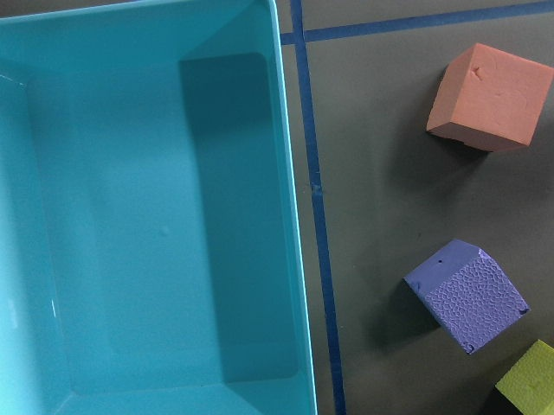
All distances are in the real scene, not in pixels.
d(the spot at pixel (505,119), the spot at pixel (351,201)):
0.14 meters
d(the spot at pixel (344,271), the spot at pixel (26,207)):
0.29 meters
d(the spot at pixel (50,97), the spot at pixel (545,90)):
0.41 meters
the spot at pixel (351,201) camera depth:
0.36 meters
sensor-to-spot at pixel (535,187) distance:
0.36 meters
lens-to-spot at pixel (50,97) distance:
0.36 meters
